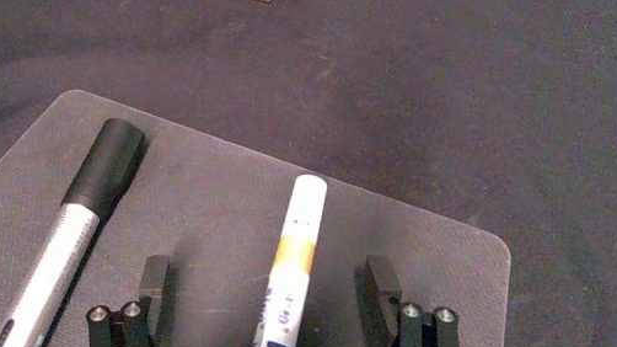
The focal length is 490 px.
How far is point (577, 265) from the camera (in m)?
0.195
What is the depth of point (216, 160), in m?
0.230
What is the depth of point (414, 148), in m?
0.234
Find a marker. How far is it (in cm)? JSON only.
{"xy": [274, 343], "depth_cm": 16.2}
